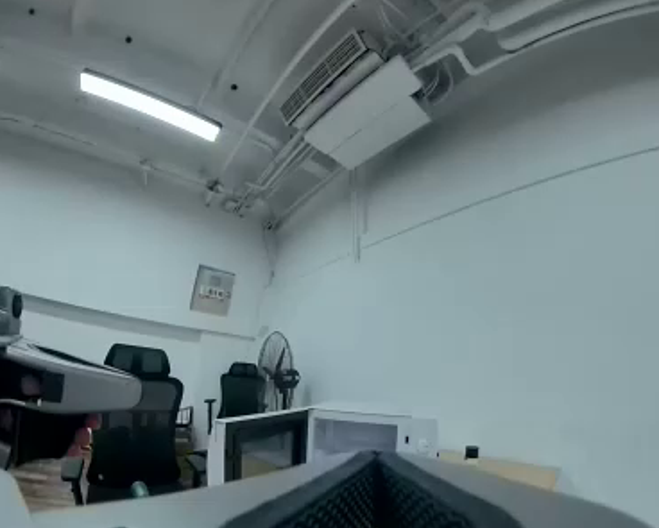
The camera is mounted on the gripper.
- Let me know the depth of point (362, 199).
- 242.9 centimeters.
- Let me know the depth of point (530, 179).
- 119.9 centimeters.
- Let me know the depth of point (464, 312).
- 128.2 centimeters.
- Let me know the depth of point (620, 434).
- 51.0 centimeters.
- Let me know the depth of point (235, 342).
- 311.9 centimeters.
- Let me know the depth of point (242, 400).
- 265.8 centimeters.
